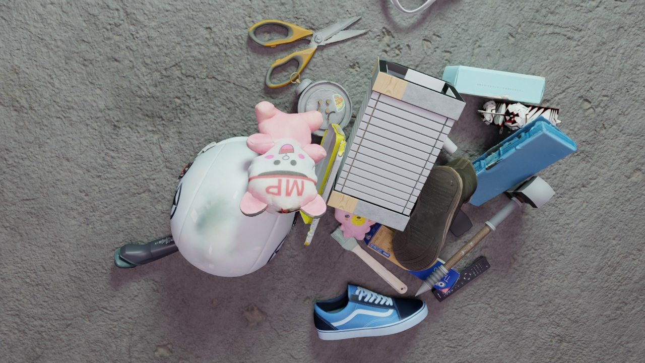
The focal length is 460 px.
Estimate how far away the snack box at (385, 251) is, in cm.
96.3
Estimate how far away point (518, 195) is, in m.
0.889
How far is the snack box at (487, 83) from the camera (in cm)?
88.5
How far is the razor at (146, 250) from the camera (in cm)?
92.1
